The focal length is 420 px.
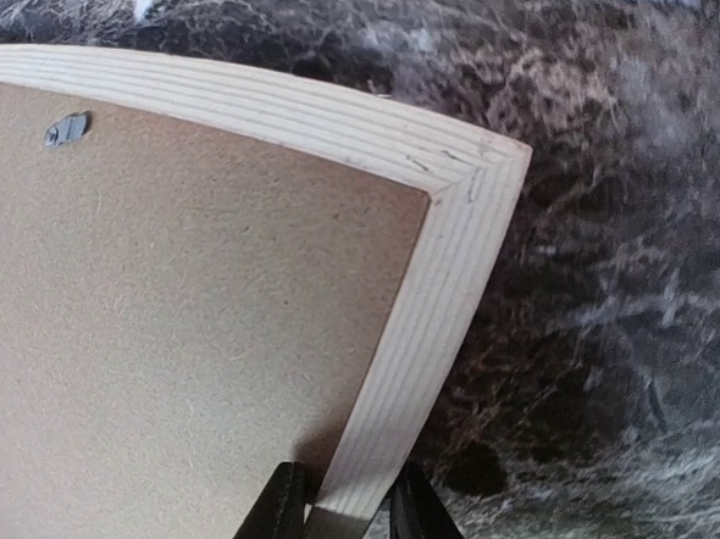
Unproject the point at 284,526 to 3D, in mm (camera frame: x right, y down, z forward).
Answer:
(-13, 46, 65)

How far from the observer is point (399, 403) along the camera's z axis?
3.22 inches

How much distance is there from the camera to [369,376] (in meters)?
0.085

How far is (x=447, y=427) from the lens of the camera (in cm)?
9.6

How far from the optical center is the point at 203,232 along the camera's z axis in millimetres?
93

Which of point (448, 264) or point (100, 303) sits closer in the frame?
point (448, 264)

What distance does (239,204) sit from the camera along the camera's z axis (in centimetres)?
9.1

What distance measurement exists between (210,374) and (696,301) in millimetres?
119

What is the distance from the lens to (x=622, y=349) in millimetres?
83

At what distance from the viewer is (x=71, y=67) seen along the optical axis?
94mm

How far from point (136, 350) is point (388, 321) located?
69 millimetres

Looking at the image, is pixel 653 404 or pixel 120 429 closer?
pixel 653 404

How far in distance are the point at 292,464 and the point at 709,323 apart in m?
0.105

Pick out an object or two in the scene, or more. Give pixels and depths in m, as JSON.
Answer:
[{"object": "wooden rail", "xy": [431, 328], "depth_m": 0.080}]

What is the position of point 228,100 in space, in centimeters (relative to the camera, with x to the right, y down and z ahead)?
(-2.9, -3.8, 8.6)

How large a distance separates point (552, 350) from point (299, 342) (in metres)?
0.057

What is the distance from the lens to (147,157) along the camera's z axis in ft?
0.310

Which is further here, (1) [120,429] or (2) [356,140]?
(1) [120,429]
